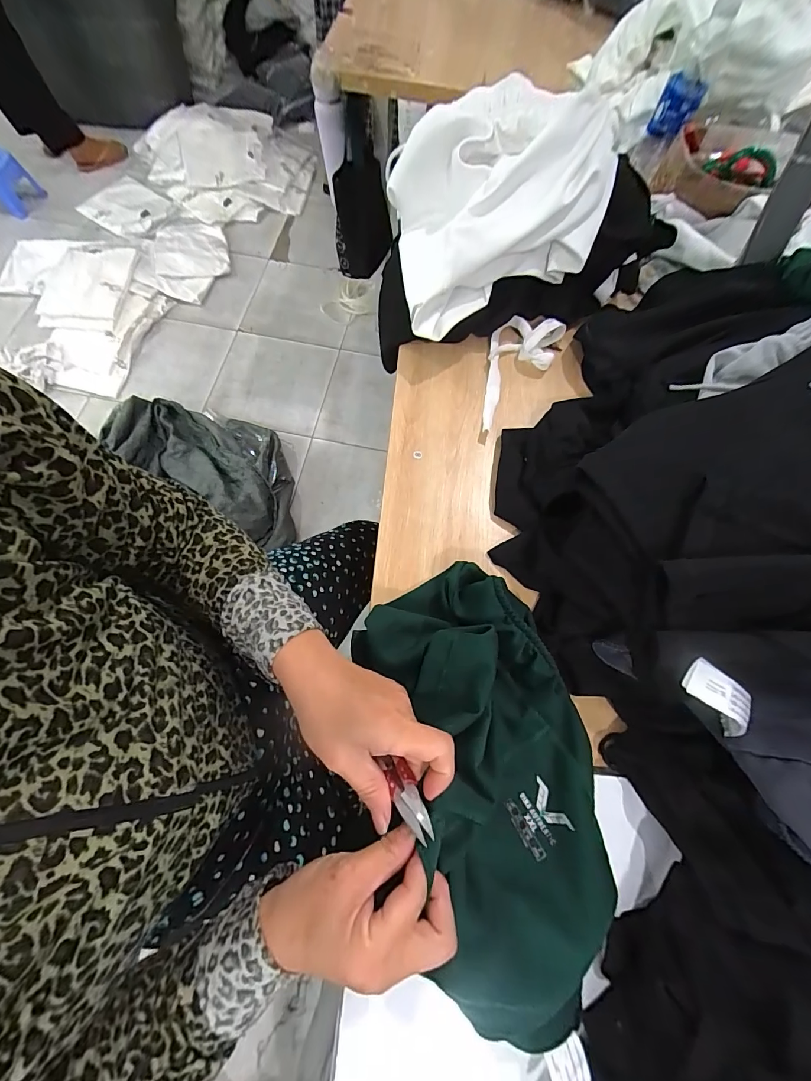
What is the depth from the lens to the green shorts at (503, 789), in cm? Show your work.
Edges: (439, 572), (554, 1047)
True size across the view ≈ 41.0 cm
Apparent size = √((554 − 439)² + (1047 − 572)²) = 489 px
Focal length ≈ 400 px
Distance = focal length × true size / apparent size = 400 × 41.0 / 489 = 33.5 cm
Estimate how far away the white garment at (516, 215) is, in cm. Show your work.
Edges: (440, 104), (440, 341)
True size across the view ≈ 31.4 cm
Apparent size = 341 − 104 = 237 px
Distance = focal length × true size / apparent size = 400 × 31.4 / 237 = 53.0 cm
